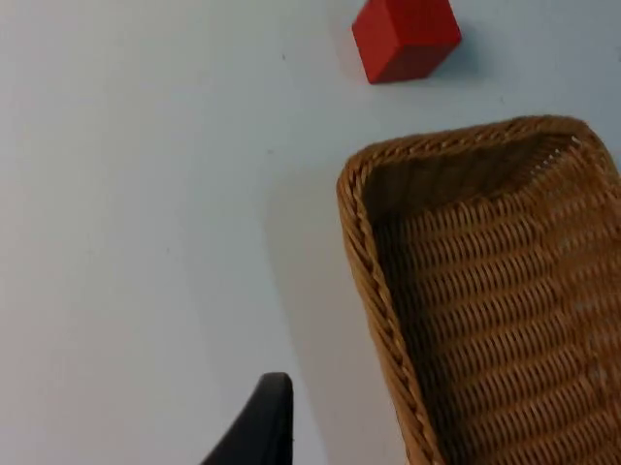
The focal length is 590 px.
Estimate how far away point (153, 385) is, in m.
0.327
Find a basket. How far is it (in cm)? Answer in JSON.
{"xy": [485, 292], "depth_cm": 39.4}
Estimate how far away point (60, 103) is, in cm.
35.9
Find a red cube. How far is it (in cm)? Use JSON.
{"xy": [405, 37], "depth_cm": 38.6}
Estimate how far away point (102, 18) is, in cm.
38.4
